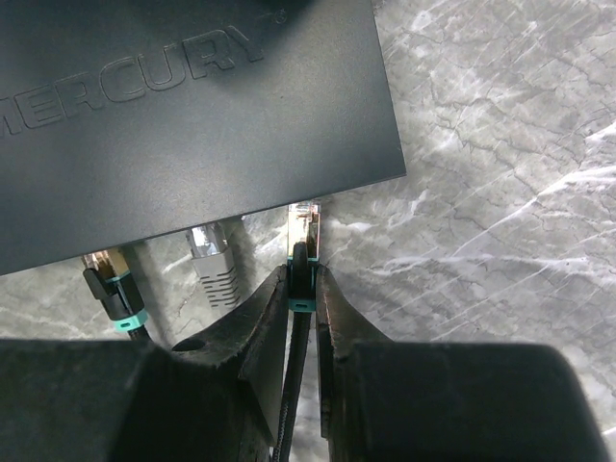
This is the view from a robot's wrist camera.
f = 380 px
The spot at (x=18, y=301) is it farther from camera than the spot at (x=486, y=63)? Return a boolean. true
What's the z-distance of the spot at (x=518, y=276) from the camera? The spot at (x=518, y=276) sits about 14.7 cm away.
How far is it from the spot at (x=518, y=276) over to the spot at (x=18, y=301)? Roughly 21.3 cm in a straight line.
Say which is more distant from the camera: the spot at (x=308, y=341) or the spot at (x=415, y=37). My answer is the spot at (x=308, y=341).
